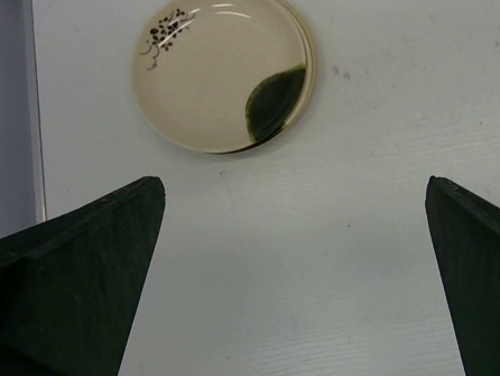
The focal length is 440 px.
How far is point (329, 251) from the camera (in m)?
0.372
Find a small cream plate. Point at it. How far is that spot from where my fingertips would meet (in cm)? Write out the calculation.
Where the fingertips would meet: pixel (292, 186), depth ≈ 14.9 cm
Small cream plate: pixel (223, 58), depth ≈ 38.7 cm
Ahead = object depth - fingertip depth = 38.7 - 14.9 = 23.8 cm
Right of the fingertips ≈ -7.1 cm
Down from the fingertips ≈ -8.6 cm
Distance = sqrt(ahead^2 + right^2 + down^2) = sqrt(23.8^2 + (-7.1)^2 + (-8.6)^2) = 26.3 cm
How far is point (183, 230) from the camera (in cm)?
39.3
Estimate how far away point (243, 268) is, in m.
0.381
